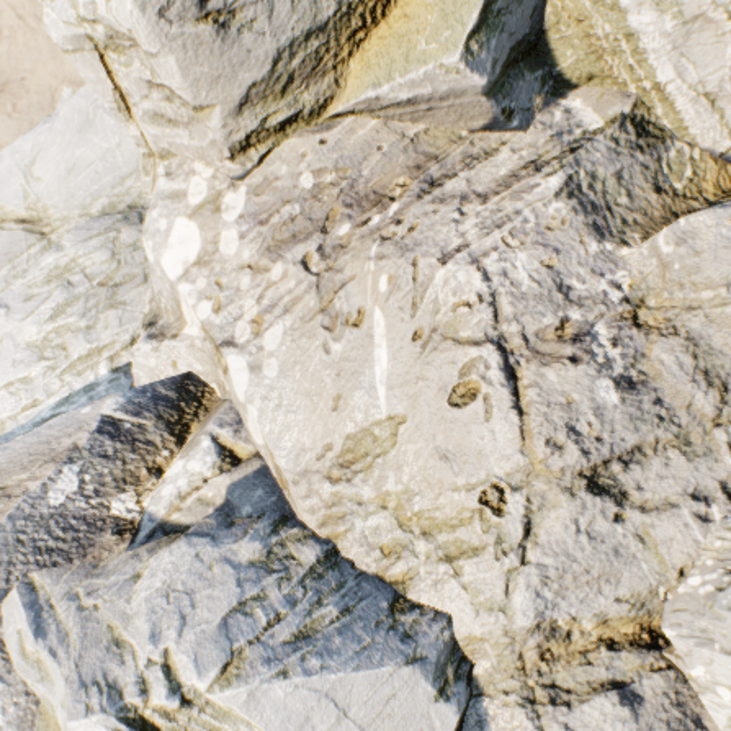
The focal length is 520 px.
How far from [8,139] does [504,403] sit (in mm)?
26597

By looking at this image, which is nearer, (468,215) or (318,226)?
(468,215)

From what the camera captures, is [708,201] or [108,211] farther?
[108,211]

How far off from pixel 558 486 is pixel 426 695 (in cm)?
322

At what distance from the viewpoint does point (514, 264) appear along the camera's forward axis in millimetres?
7624

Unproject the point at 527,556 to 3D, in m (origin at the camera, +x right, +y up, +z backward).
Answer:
(2.15, -2.56, -6.78)

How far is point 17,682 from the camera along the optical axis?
712 cm

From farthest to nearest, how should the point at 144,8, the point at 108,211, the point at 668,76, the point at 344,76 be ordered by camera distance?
1. the point at 108,211
2. the point at 344,76
3. the point at 668,76
4. the point at 144,8

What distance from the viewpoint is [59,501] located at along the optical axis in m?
8.03

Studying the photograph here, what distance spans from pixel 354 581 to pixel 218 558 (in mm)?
1966

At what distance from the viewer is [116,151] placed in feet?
46.2

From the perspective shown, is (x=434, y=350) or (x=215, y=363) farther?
(x=215, y=363)

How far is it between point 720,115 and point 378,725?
31.5ft

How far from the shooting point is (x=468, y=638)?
22.1 ft

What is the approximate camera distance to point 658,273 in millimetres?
7739

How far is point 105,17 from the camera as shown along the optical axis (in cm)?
731

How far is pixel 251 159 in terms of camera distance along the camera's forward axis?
890cm

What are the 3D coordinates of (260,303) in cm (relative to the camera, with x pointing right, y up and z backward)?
(-169, 96, -853)

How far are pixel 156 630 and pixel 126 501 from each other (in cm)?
241

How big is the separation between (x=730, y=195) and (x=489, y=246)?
372 cm

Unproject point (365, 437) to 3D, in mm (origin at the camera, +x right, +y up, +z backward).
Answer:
(-6, -1088, -7627)

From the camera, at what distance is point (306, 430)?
789cm

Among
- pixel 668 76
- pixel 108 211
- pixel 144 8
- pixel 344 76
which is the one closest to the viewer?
pixel 144 8
